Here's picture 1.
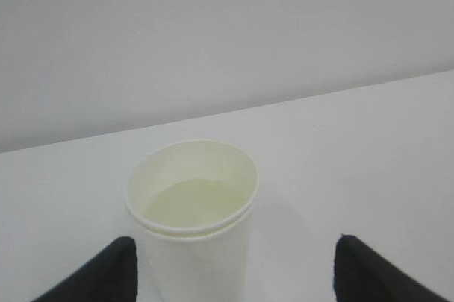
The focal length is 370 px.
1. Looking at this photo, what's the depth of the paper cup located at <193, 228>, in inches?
6.2
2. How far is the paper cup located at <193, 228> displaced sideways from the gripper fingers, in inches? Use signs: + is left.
0.7
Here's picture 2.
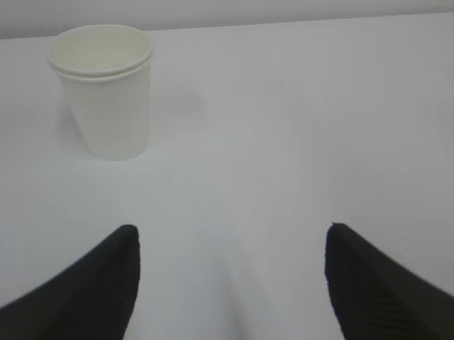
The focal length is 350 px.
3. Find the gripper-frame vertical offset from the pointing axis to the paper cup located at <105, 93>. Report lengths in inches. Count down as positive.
-1.2
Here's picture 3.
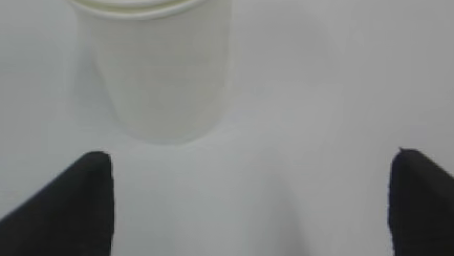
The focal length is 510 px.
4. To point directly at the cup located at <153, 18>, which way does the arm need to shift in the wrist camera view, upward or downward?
up
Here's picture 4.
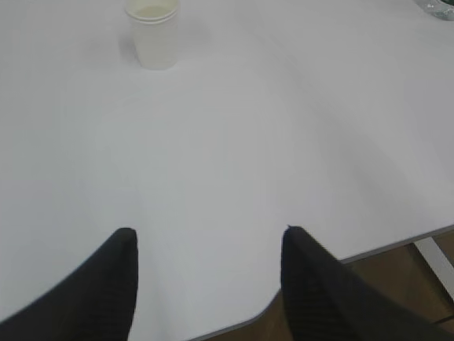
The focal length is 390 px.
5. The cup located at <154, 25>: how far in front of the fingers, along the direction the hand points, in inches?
15.5
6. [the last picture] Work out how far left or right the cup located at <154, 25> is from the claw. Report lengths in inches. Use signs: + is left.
2.5
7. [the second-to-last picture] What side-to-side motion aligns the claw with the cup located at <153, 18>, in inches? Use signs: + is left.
1.3
